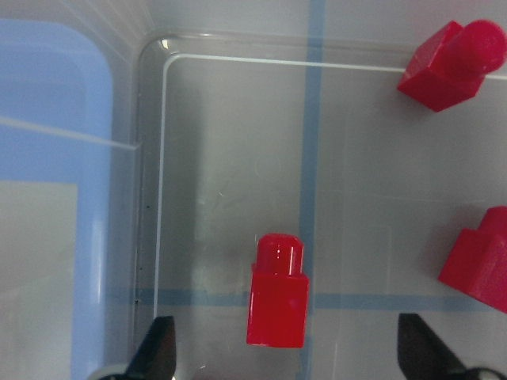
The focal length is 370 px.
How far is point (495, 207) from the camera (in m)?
0.221
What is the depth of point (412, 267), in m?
0.235
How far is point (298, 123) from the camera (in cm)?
23.0
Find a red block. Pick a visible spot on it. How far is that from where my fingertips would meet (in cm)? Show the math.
Where the fingertips would meet: pixel (284, 323), depth ≈ 16.0 cm
Red block: pixel (277, 295), depth ≈ 19.2 cm
Forward = object depth - fingertip depth = 19.2 - 16.0 = 3.2 cm
Right of the fingertips ≈ -0.1 cm
Down from the fingertips ≈ -0.3 cm
Straight-line distance = √(forward² + right² + down²) = √(3.2² + (-0.1)² + (-0.3)²) = 3.2 cm
